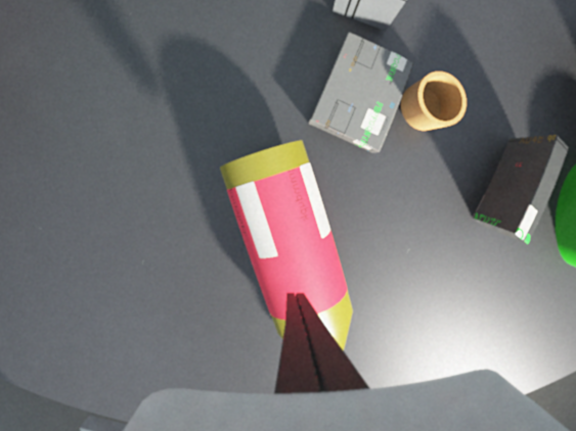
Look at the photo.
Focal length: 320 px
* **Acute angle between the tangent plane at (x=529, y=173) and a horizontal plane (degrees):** 90 deg
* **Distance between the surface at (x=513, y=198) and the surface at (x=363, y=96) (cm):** 13 cm
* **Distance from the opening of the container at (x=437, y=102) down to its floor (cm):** 4 cm
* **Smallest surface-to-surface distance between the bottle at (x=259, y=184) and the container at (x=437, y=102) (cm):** 8 cm
